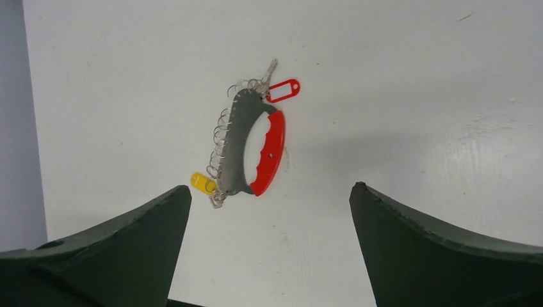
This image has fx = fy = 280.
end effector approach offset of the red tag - 21.0 cm
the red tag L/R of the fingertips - right
